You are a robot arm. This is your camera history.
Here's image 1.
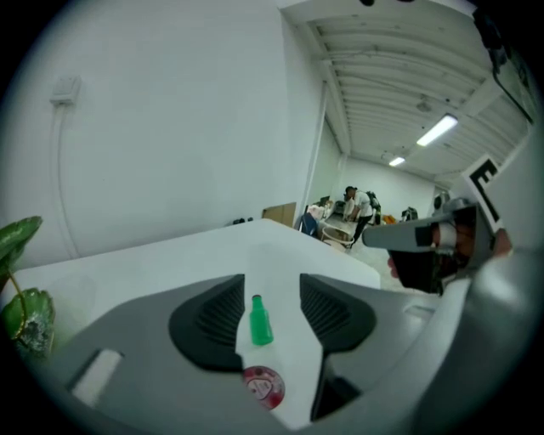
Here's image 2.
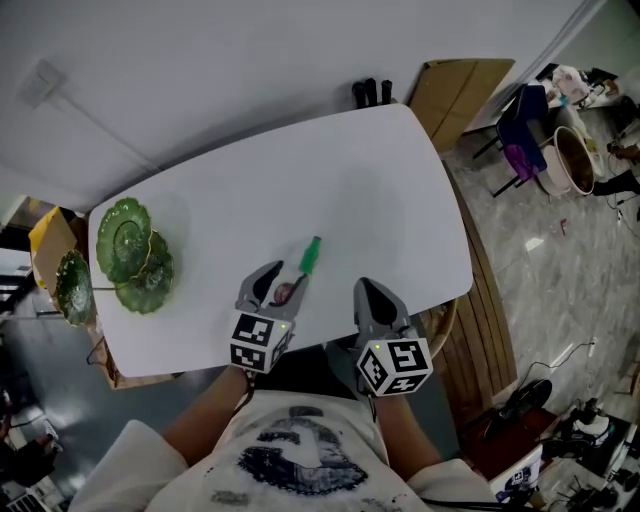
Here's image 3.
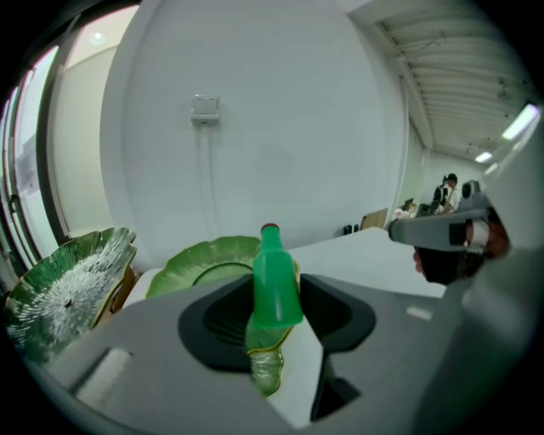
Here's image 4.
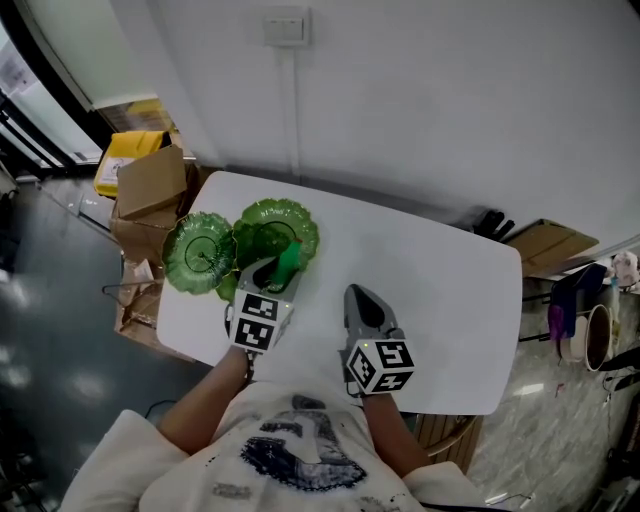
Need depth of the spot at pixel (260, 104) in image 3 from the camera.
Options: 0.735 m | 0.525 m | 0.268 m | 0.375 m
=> 0.375 m
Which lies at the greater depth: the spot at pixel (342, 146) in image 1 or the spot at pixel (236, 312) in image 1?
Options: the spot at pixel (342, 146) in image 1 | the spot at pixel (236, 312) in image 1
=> the spot at pixel (342, 146) in image 1
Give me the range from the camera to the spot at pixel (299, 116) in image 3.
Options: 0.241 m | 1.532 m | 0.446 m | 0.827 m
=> 0.446 m
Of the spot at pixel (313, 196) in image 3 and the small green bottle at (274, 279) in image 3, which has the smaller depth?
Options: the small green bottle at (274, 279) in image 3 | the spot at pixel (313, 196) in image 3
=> the small green bottle at (274, 279) in image 3
